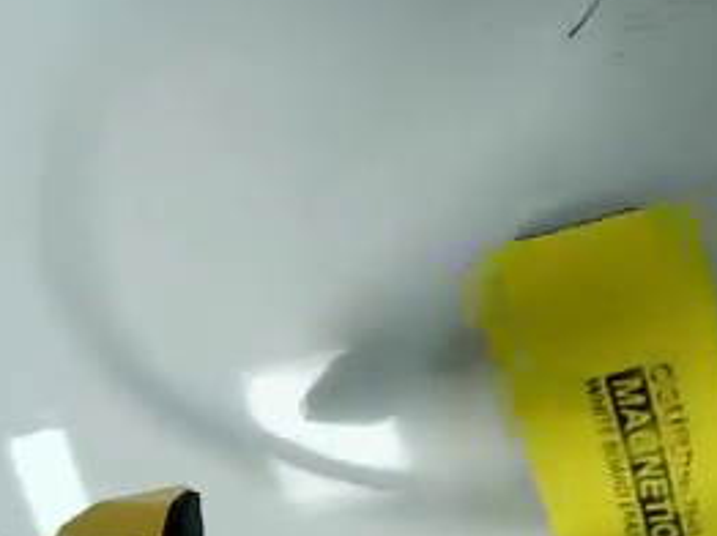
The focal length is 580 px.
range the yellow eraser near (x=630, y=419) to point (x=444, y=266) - 2.4 inches
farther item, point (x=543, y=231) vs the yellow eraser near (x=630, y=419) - point (x=543, y=231)
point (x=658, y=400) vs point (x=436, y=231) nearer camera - point (x=658, y=400)
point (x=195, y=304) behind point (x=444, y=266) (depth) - 0.9 inches
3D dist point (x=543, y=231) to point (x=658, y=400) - 2.0 inches
